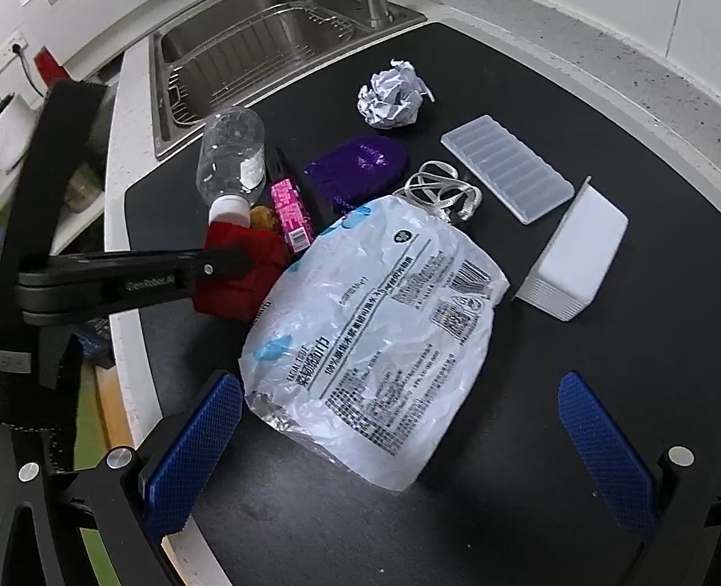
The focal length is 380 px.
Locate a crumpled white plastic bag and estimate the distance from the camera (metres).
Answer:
(391, 321), 0.177 metres

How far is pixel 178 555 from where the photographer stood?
20.0 cm

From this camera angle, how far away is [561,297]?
0.18m

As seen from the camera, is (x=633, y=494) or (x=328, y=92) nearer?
(x=633, y=494)

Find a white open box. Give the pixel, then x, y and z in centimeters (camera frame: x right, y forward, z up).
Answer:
(578, 255), at (11.6, 18.0, 1.9)

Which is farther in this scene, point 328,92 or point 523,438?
point 328,92

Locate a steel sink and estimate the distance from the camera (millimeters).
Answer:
(261, 47), 632 millimeters

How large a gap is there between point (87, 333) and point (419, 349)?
4.678 ft

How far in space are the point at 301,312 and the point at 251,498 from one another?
12.7 cm

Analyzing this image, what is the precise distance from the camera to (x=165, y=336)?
0.28 metres

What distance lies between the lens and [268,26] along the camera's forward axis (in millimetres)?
603

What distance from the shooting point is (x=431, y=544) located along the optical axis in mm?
174

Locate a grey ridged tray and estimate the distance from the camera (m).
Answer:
(507, 174), 0.255 m

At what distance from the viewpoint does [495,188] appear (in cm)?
25.5

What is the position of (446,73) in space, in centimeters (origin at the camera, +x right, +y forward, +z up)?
(8.6, 34.5, 22.8)

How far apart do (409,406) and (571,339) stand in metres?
0.11

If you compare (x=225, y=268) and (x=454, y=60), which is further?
(x=454, y=60)

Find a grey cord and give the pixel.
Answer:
(441, 190)

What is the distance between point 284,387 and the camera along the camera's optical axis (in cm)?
17.9

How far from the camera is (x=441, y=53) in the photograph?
1.203 ft

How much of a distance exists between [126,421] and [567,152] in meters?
1.56

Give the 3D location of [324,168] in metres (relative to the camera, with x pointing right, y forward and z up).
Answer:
(-0.031, 0.303, 0.102)
